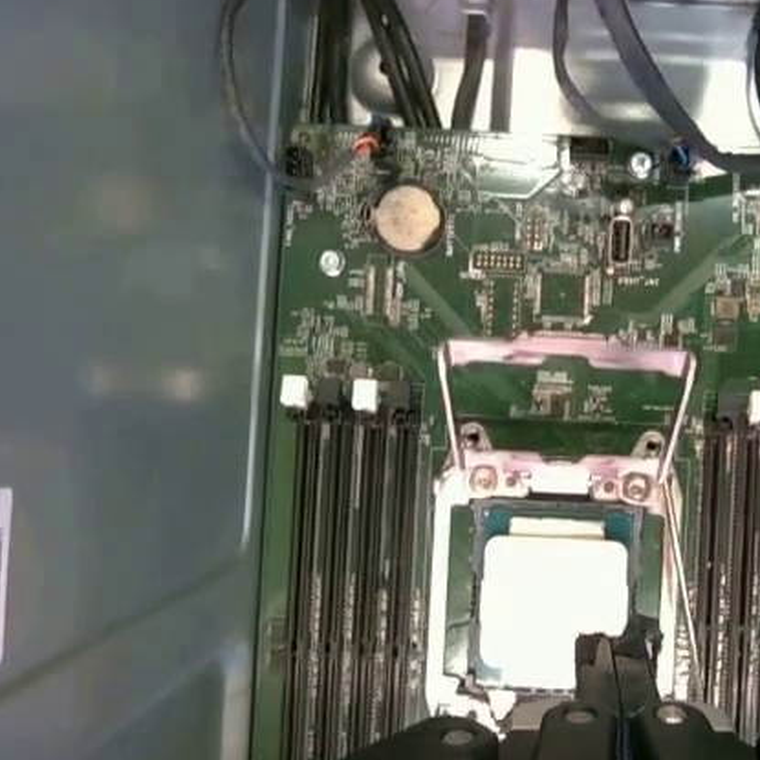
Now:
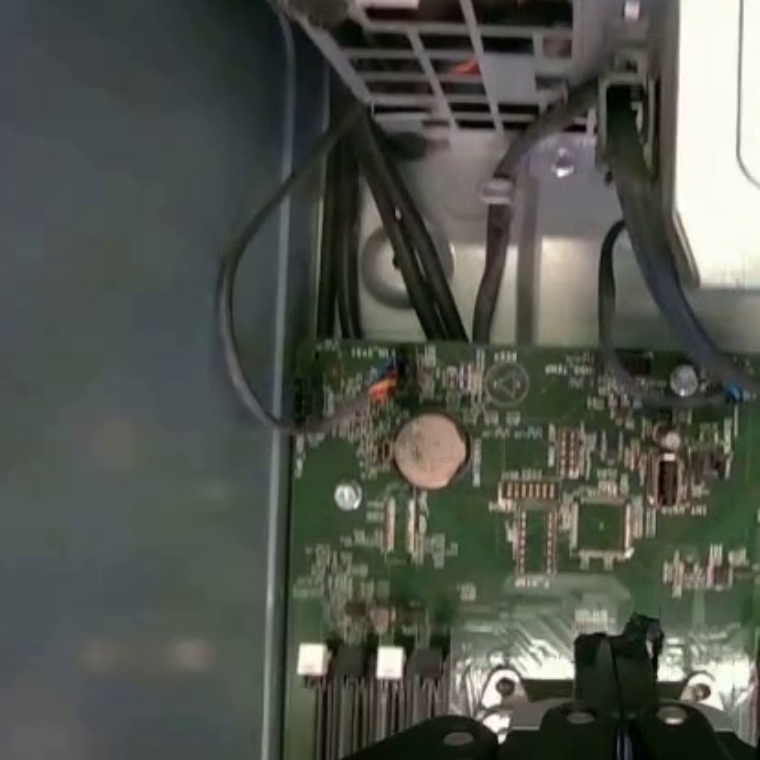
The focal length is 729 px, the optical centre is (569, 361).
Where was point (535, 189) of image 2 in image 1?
[509, 7]
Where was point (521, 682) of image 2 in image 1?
[487, 436]
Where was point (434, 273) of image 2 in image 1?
[417, 76]
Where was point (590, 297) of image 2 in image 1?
[558, 102]
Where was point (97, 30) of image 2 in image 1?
out of view
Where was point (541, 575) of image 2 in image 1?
[506, 338]
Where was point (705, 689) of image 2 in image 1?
[655, 446]
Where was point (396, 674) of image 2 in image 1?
[371, 407]
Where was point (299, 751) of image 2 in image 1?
[281, 494]
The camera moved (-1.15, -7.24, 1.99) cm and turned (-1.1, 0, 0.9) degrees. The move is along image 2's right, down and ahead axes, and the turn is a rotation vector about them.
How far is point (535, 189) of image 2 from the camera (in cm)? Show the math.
Match in image 1: (509, 7)
Lens distortion: small
Without the rotation = (509, 7) rotated by (1.1, 0, -0.9) degrees = (503, -9)
Parallax in y = -9 - 189 = -198 px
Pixels from centre = -9 - 361 = -370 px
Depth = (focal length × move down - pixels from centre × move ahead) / parallax = (729 × (-7.24) - (-370) × 1.99) / (-198) = (-5277.96 - (-736.3)) / (-198) = -4541.66 / (-198) = 22.9 cm
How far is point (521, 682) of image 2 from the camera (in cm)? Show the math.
Match in image 1: (487, 436)
Lens distortion: small
Without the rotation = (487, 436) rotated by (1.1, 0, -0.9) degrees = (488, 423)
Parallax in y = 423 - 682 = -259 px
Pixels from centre = 423 - 361 = 62 px
Depth = (focal length × move down - pixels from centre × move ahead) / parallax = (729 × (-7.24) - 62 × 1.99) / (-259) = (-5277.96 - 123.38) / (-259) = -5401.34 / (-259) = 20.9 cm
